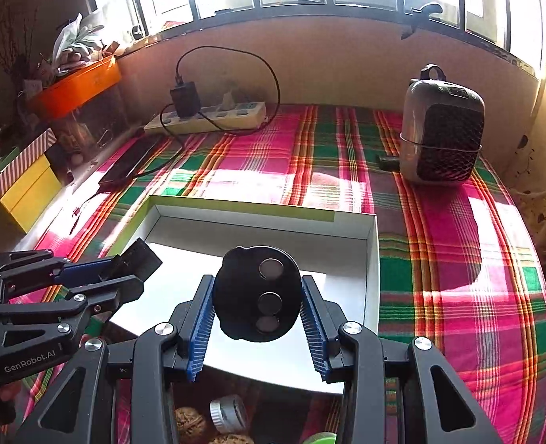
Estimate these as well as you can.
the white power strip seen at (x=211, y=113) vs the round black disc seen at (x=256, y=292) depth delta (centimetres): 32.6
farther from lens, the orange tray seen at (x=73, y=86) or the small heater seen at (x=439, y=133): orange tray
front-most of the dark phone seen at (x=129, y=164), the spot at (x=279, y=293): spot at (x=279, y=293)
